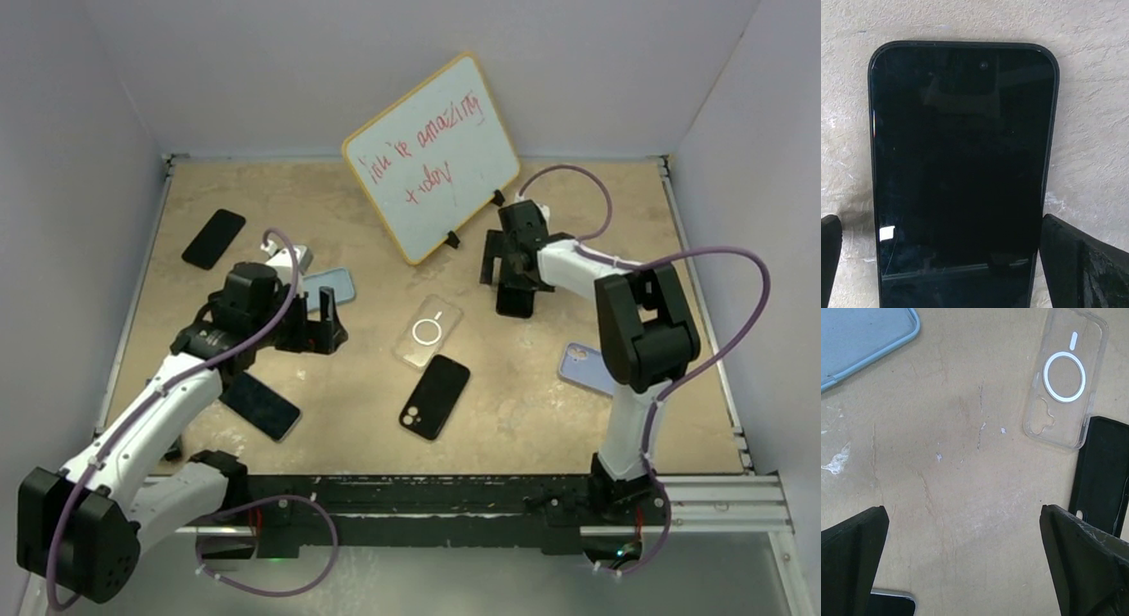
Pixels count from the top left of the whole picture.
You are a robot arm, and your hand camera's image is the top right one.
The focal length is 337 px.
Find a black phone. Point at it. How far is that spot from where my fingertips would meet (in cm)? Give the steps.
Where the fingertips would meet: at (939, 221), depth ~ 15.0 cm
Black phone: at (960, 198), depth ~ 14.3 cm
Forward = object depth - fingertip depth = 14.3 - 15.0 = -0.7 cm
Right of the fingertips ~ 0.9 cm
Down from the fingertips ~ -1.1 cm
Total distance = sqrt(forward**2 + right**2 + down**2) = sqrt((-0.7)**2 + 0.9**2 + (-1.1)**2) = 1.6 cm
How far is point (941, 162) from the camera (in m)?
0.14
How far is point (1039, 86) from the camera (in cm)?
12.8
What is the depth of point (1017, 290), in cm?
15.6
